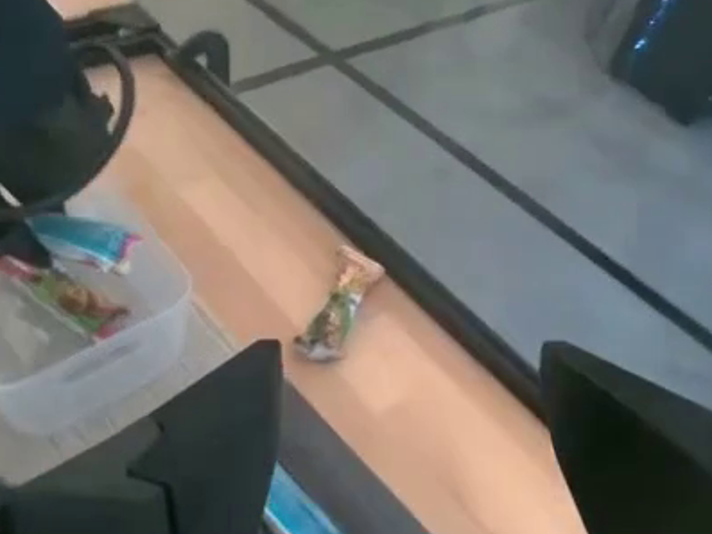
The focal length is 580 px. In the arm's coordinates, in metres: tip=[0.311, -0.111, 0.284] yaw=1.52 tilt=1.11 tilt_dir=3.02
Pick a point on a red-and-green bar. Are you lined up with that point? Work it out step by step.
Red-and-green bar: at (63, 296)
Spot straight below the gripper: below the picture
Offset right in the picture ≈ -0.193 m
Offset up in the picture ≈ 0.224 m
Picture right, in the arm's axes = (cos(yaw), sin(yaw)) = (cos(1.52), sin(1.52)) = (0.051, 0.999)
Picture up, in the arm's axes = (-sin(yaw), cos(yaw)) = (-0.999, 0.051)
Move = offset right × picture right + offset up × picture up = -0.193 × (0.051, 0.999) + 0.224 × (-0.999, 0.051) = (-0.234, -0.181) m
Target = tip + move = (0.311, -0.111) + (-0.234, -0.181) = (0.077, -0.292) m
Length of the move = √((-0.234)² + (-0.181)²) = 0.296 m
Lined up (within 0.02 m)? 0.296 ≥ 0.02, so no
